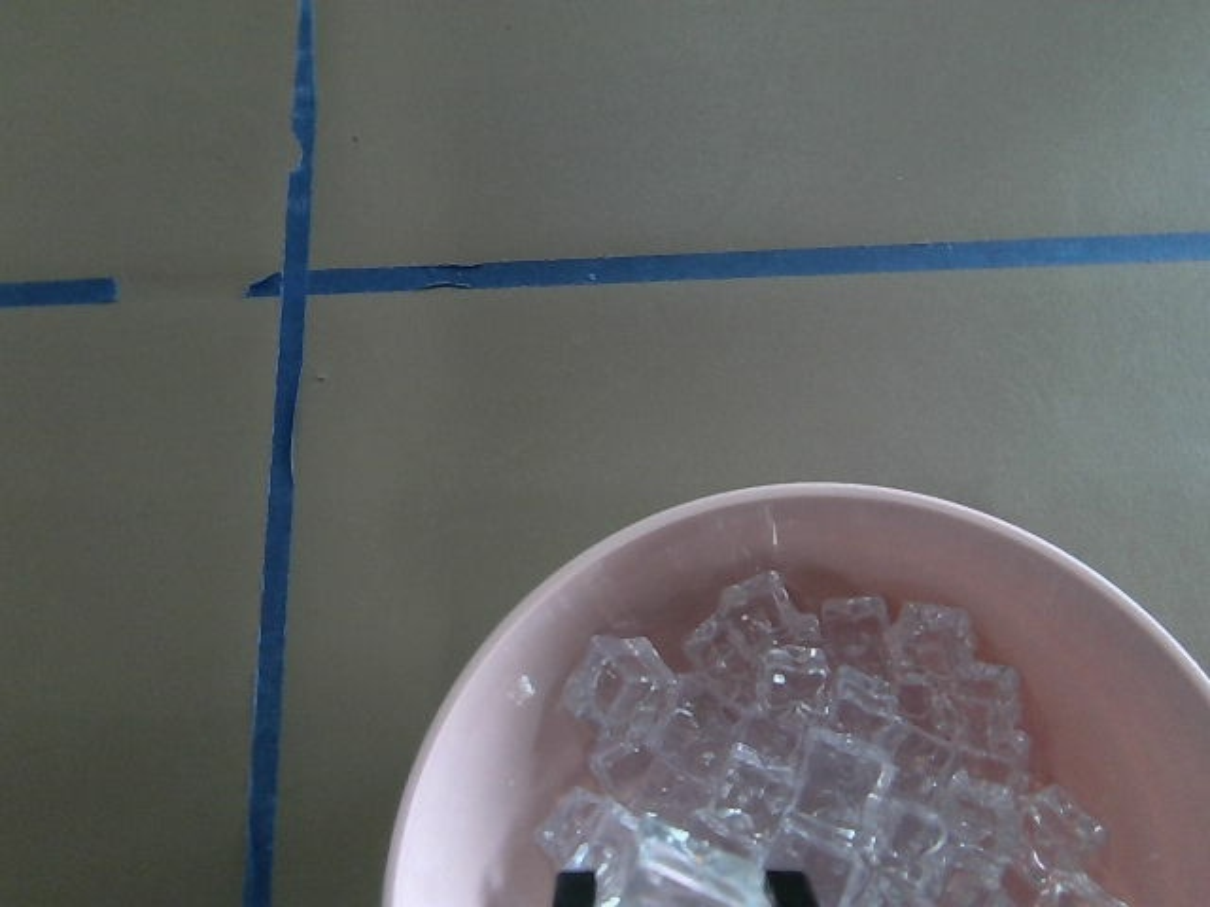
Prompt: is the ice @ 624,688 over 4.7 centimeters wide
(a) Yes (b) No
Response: (b) No

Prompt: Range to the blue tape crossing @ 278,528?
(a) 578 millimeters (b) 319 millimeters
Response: (b) 319 millimeters

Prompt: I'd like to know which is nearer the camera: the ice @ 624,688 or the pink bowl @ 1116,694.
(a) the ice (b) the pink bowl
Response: (b) the pink bowl

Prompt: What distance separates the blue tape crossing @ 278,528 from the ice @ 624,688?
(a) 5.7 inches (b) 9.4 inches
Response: (a) 5.7 inches

